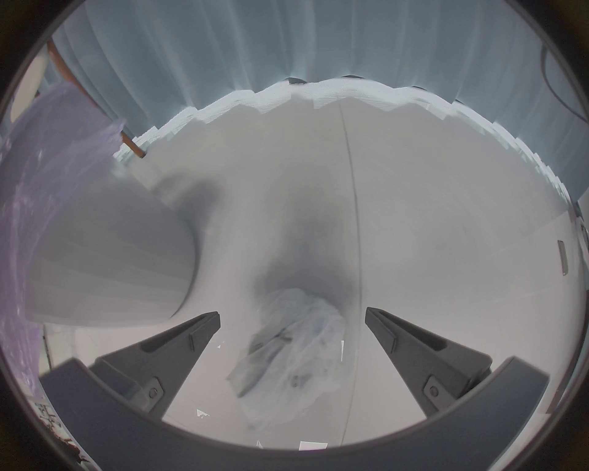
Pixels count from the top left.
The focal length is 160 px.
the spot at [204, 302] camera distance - 18.1 centimetres
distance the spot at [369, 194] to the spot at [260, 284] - 18.5 centimetres
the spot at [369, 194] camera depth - 20.4 centimetres
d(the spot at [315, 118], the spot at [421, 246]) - 31.0 centimetres
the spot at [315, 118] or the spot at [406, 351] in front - the spot at [406, 351]
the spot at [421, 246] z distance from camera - 16.5 centimetres
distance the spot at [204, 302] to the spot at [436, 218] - 33.4 centimetres
